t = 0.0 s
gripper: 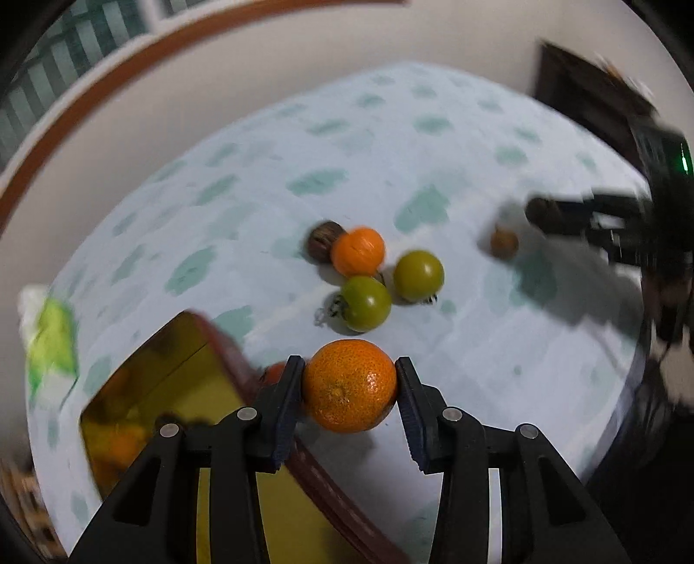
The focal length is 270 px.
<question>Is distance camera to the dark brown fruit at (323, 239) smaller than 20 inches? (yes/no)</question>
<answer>Yes.</answer>
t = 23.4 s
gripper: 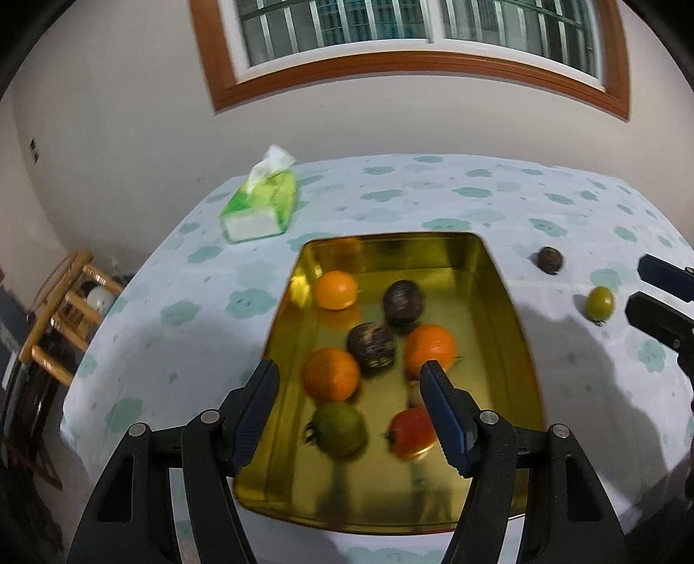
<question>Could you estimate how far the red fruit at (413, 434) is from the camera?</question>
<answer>About 5.6 inches.</answer>
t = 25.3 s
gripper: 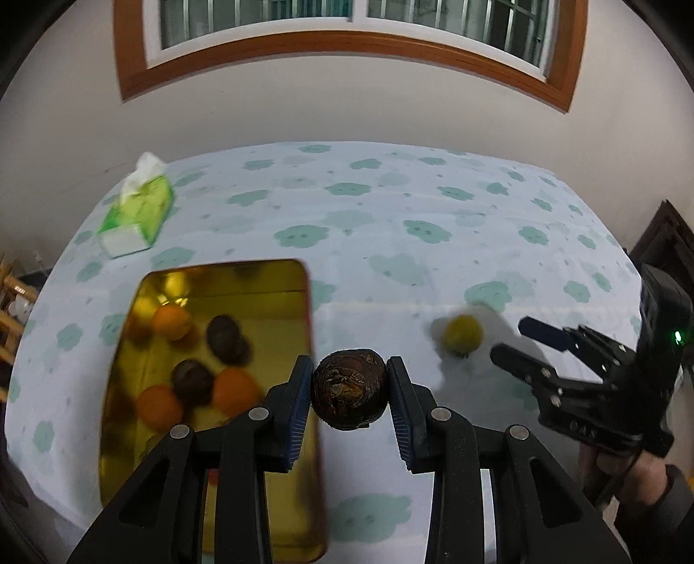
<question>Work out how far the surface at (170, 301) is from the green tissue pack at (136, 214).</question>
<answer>About 6.5 inches.</answer>
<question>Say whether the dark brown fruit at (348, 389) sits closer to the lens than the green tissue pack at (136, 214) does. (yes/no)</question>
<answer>Yes.</answer>
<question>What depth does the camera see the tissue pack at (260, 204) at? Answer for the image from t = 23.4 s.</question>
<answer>About 13.7 inches.</answer>
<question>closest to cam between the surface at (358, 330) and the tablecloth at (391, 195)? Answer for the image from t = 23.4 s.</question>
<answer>The surface at (358, 330).</answer>
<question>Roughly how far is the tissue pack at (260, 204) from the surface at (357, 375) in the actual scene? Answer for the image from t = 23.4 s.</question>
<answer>About 10.9 inches.</answer>
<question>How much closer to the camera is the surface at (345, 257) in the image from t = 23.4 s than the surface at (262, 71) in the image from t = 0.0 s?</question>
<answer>9.3 inches.</answer>
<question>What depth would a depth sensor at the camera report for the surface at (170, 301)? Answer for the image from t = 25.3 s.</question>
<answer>About 9.6 inches.</answer>
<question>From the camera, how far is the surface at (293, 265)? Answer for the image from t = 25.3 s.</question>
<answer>About 9.1 inches.</answer>
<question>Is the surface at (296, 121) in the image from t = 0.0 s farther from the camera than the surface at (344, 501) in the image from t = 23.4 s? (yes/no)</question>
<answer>Yes.</answer>
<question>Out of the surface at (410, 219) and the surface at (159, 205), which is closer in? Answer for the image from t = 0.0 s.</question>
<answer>The surface at (410, 219).</answer>
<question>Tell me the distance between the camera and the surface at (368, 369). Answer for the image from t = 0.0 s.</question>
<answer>About 4.1 inches.</answer>
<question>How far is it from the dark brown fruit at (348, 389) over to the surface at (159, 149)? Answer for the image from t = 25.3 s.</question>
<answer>About 38.1 inches.</answer>
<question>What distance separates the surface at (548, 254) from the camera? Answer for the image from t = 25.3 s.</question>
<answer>About 13.3 inches.</answer>
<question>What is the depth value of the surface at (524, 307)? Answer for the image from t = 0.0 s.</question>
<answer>About 7.1 inches.</answer>
